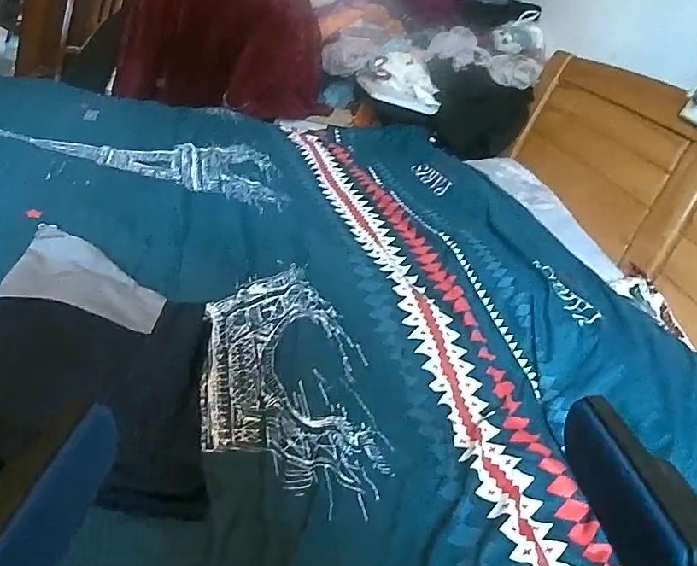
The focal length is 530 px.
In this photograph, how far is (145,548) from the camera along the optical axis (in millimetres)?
361

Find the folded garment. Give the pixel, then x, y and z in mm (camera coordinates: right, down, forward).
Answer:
(61, 367), at (-286, 88, 465)

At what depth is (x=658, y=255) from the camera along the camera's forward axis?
101.9 cm

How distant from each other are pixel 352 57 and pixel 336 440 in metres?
1.515

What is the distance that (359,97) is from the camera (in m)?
1.690

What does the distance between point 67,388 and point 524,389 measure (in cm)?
56.5

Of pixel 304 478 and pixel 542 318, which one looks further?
pixel 542 318

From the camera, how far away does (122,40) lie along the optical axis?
1577mm

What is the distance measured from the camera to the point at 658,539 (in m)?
0.070

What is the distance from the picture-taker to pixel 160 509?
39.5 centimetres

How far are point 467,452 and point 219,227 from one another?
537 millimetres

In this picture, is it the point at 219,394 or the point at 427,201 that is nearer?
the point at 219,394

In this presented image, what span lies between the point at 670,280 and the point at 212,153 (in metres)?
1.061

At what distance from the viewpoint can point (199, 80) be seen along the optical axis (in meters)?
1.620

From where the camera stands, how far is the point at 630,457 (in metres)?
0.087

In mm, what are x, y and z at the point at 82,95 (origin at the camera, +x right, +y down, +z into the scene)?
(-738, -518, 1253)

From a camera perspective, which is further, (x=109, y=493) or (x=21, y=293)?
(x=21, y=293)

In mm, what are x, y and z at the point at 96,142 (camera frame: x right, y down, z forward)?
(-548, -301, 1016)
